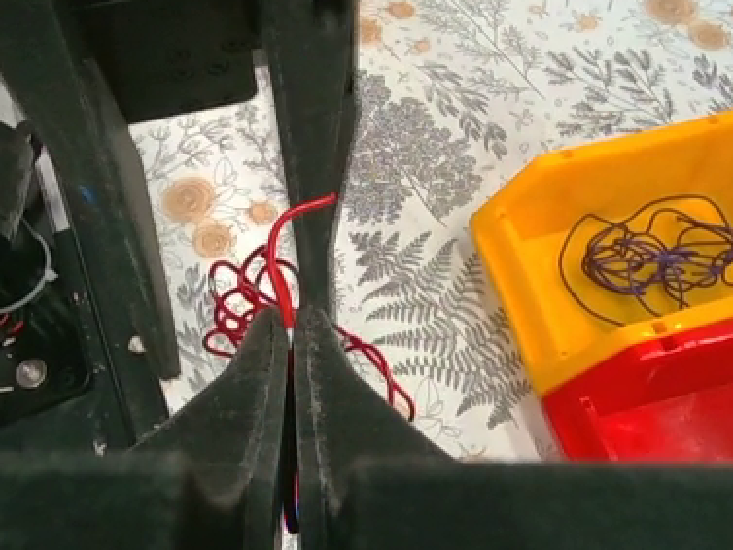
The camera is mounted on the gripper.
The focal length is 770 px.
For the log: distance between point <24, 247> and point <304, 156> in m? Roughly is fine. ~0.35 m.
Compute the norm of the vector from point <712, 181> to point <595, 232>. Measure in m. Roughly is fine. ~0.08 m.
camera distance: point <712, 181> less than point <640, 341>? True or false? False.
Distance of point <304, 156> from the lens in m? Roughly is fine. ~0.16 m.
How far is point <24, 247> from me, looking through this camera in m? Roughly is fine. ~0.46 m.
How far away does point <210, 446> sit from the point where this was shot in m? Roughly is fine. ~0.08 m.
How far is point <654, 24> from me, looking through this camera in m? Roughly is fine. ~0.60 m.
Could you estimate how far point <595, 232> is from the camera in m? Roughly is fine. ~0.51 m.
